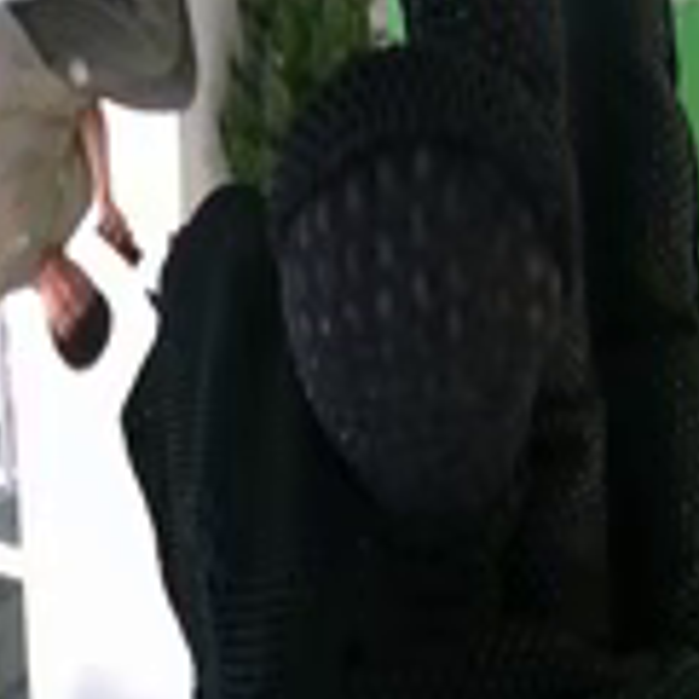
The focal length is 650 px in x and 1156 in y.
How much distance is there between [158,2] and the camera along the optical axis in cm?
222.1

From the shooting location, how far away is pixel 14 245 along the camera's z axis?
2.299 meters

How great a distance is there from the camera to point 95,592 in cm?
328.5

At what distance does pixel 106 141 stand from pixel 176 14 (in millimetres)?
361

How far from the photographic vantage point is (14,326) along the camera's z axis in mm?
3364

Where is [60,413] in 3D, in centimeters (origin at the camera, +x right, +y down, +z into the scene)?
(-128.6, 15.6, 328.5)

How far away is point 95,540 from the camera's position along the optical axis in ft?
10.692

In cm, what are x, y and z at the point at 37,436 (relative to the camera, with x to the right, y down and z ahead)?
(-141.3, 21.8, 335.9)

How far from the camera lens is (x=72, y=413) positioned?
3254 millimetres

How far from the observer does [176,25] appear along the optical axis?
2264mm

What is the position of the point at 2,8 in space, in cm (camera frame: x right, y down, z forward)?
(-103.5, -59.0, 218.5)

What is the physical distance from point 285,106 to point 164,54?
72.8 cm

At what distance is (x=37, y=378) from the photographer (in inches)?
131.05

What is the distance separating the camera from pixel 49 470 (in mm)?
3345
